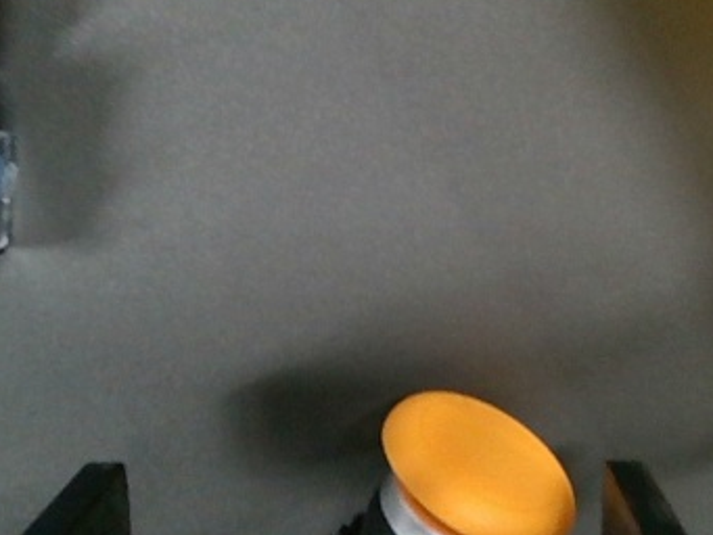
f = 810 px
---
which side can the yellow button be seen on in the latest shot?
Right.

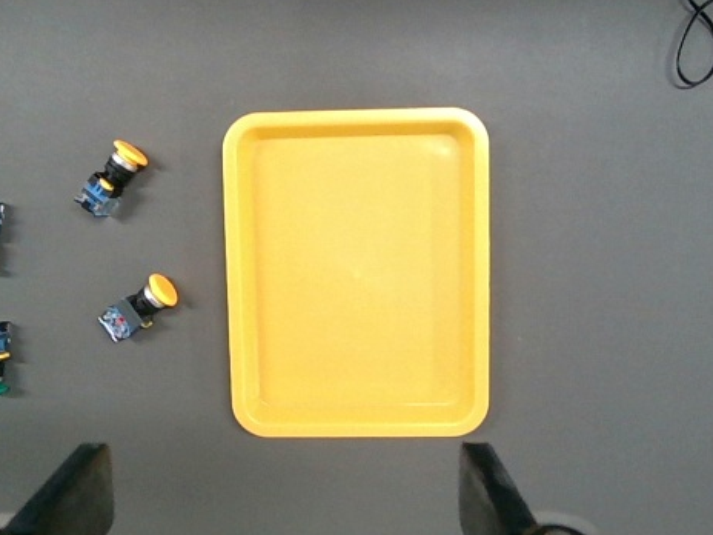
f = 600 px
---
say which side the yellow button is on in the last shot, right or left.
Left.

